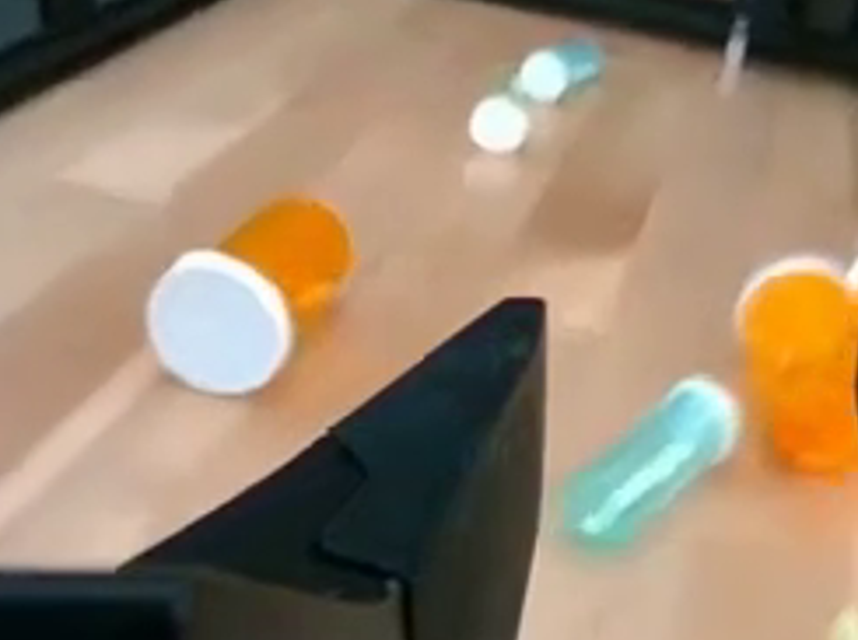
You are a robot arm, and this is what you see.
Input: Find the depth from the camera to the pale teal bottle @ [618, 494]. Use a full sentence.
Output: The estimated depth of the pale teal bottle @ [618, 494] from the camera is 323 mm.
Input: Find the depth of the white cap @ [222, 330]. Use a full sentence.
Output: The estimated depth of the white cap @ [222, 330] from the camera is 352 mm.
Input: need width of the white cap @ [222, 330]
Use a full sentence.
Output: The physical width of the white cap @ [222, 330] comes out to 47 mm.
